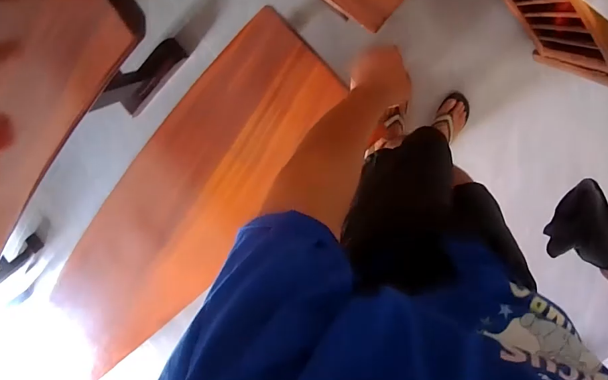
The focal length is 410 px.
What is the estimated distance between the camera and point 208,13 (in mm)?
1263

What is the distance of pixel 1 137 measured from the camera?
84.0 centimetres

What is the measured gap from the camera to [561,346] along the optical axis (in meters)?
0.312

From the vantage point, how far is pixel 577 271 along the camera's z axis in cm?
136.7

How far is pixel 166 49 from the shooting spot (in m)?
1.326

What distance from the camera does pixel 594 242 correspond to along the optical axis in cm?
48.3

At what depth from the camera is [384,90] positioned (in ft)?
1.793

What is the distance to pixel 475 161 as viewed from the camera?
128.9 centimetres

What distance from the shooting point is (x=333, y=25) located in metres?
1.254
